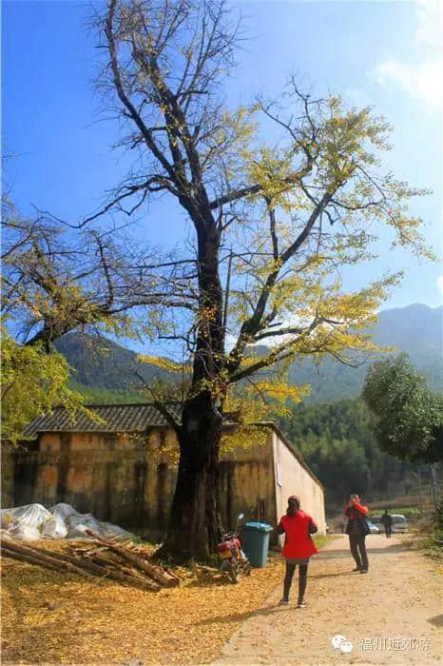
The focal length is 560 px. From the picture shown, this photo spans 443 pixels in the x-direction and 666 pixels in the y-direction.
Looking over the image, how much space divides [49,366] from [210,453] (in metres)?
5.64

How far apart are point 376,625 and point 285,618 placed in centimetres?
120

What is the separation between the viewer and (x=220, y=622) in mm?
7273

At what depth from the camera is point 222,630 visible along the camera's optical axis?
682 cm

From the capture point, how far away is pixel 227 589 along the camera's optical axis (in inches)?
396

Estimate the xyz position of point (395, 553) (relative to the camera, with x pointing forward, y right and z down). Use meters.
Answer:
(15.51, 4.86, 6.13)

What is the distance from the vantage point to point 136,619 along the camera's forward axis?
7.36m

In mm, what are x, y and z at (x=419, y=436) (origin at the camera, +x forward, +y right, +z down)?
(20703, 7367, 3833)

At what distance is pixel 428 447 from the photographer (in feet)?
69.6

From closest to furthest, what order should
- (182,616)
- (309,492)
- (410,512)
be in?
(182,616)
(309,492)
(410,512)

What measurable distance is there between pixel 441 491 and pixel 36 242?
18.4 meters

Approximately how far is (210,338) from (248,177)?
4103 millimetres

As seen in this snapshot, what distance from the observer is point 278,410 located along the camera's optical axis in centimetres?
1430

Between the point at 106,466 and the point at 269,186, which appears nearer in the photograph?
the point at 269,186

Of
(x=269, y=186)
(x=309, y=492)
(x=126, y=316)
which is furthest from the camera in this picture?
(x=309, y=492)

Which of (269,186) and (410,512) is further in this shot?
(410,512)

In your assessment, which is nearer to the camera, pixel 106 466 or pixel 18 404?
pixel 18 404

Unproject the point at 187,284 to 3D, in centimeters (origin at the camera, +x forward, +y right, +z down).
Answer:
(1048, -63, -92)

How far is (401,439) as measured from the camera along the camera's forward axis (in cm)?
2094

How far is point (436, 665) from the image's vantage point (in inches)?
203

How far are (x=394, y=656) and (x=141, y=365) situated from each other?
824cm

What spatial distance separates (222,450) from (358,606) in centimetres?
731

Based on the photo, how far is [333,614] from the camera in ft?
24.3
